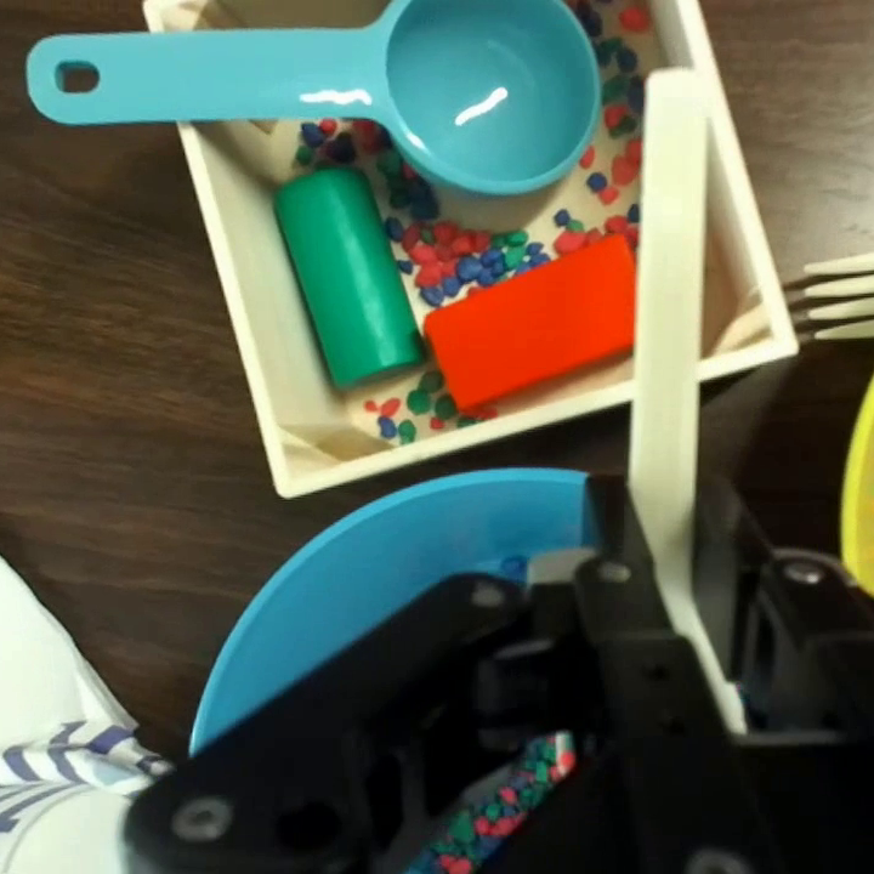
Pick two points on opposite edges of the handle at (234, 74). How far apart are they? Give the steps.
Actual size: about 8.6 cm
Edge pixels: (27, 76), (382, 74)
Size in pixels = sqrt((382 - 27)^2 + (76 - 74)^2) = 355 px
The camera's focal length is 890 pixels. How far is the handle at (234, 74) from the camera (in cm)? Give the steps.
Depth = focal length * actual size / size in pixels = 890 * 8.6 / 355 = 21.6 cm
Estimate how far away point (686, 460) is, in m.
0.16
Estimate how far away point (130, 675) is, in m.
0.30
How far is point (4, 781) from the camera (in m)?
0.26
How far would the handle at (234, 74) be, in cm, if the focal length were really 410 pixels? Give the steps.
Depth = focal length * actual size / size in pixels = 410 * 8.6 / 355 = 9.9 cm
